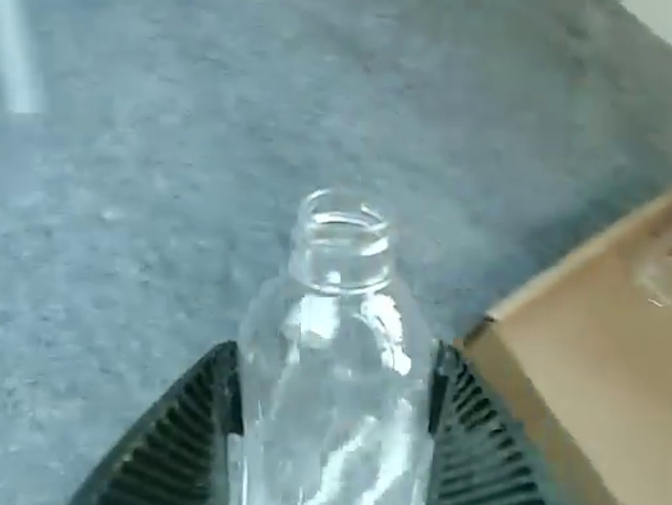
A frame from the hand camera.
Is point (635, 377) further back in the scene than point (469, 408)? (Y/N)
Y
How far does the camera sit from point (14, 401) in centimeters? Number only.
24.4
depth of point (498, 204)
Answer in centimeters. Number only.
32.3
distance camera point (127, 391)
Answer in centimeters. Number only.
25.2
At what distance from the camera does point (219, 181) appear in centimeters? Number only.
30.7
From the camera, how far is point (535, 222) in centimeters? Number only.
32.1
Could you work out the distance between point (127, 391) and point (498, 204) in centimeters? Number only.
21.3
